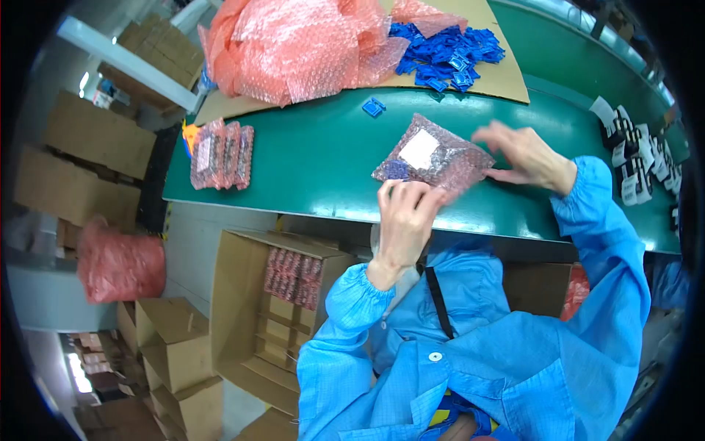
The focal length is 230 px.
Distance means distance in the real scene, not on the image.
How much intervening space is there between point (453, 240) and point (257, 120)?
0.551m

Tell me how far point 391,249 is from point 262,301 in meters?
0.789

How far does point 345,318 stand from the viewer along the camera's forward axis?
305mm

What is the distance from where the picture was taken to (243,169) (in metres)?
0.417

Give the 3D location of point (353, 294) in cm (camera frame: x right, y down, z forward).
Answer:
(0.4, 10.8, 31.1)

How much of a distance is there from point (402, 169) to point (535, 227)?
242mm

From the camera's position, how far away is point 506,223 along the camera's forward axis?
29.3 centimetres

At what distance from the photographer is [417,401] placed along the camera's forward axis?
0.177m

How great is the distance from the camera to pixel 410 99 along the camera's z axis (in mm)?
364

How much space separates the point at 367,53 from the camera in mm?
362

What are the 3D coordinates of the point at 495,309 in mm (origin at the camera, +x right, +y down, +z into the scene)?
(325, 204, 402)

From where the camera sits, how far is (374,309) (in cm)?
30.5

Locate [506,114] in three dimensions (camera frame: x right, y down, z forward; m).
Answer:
(0.279, -0.186, 0.305)

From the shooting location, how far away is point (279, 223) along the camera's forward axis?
130.4 centimetres

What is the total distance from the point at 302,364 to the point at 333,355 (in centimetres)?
5.8

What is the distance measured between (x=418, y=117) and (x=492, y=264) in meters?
0.420

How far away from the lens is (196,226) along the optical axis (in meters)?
1.449

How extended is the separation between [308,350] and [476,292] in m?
0.385
